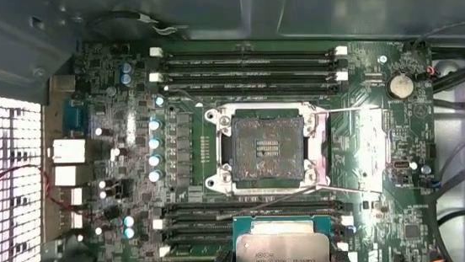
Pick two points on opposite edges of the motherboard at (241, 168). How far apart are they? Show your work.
True span ≈ 28.4 cm
Opposite edges: (93, 167), (432, 171)
Span in the image = sqrt((432 - 93)^2 + (171 - 167)^2) = 339 px
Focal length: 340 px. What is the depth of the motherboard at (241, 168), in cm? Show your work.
Distance from the camera = focal length * true span / span in the image = 340 * 28.4 / 339 = 28.5 cm
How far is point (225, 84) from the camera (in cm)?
27.8
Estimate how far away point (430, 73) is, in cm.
26.9
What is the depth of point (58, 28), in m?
0.210
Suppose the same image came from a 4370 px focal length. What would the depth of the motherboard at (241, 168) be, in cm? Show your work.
Distance from the camera = focal length * true span / span in the image = 4370 * 28.4 / 339 = 366.1 cm
